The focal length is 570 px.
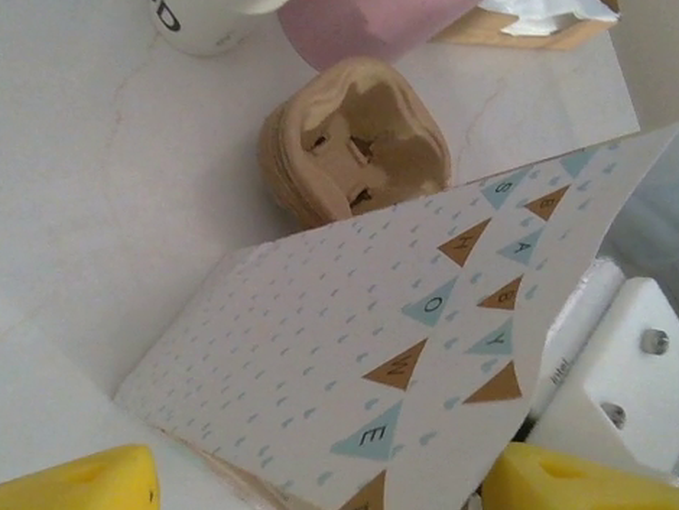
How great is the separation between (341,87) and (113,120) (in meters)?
0.134

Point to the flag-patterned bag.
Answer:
(353, 333)

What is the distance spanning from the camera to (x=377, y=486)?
3.81 inches

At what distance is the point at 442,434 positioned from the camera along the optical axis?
96 millimetres

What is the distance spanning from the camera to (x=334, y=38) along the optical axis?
1.246 feet

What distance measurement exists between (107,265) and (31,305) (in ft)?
0.146

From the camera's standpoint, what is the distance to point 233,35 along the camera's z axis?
0.334 meters

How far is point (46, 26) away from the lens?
312 millimetres

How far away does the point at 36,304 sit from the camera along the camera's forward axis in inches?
11.34

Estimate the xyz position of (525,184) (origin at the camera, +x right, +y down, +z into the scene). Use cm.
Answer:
(4.6, -1.7, 14.2)

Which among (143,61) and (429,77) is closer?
(143,61)

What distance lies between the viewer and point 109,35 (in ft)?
1.086

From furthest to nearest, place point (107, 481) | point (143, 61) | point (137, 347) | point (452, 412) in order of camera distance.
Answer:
1. point (143, 61)
2. point (137, 347)
3. point (452, 412)
4. point (107, 481)

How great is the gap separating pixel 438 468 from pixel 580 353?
0.044m

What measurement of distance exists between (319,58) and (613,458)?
1.124 feet

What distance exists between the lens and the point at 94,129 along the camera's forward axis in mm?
318

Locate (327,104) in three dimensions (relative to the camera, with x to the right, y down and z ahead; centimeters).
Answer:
(-0.7, -8.6, 32.5)

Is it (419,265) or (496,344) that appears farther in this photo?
(419,265)
